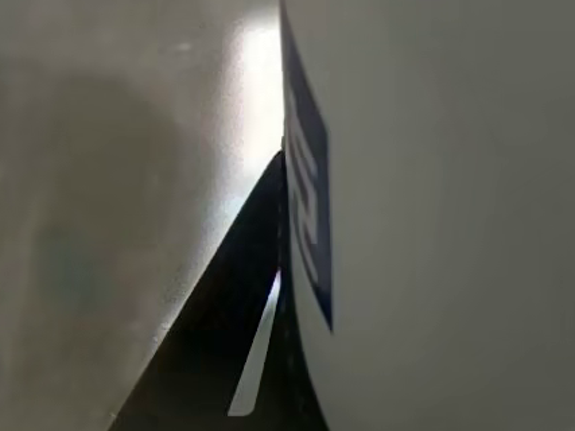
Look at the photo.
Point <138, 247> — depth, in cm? 31.3 cm
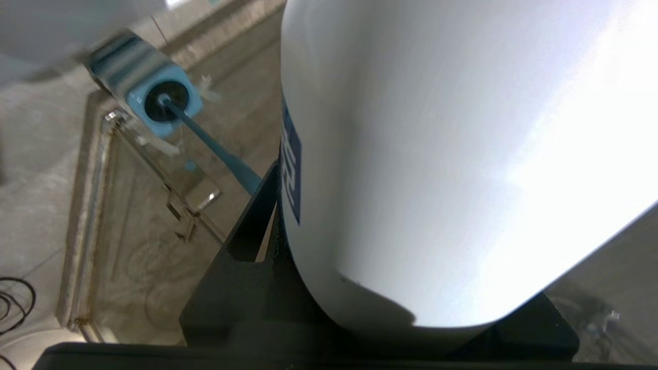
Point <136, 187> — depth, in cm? 64.1 cm
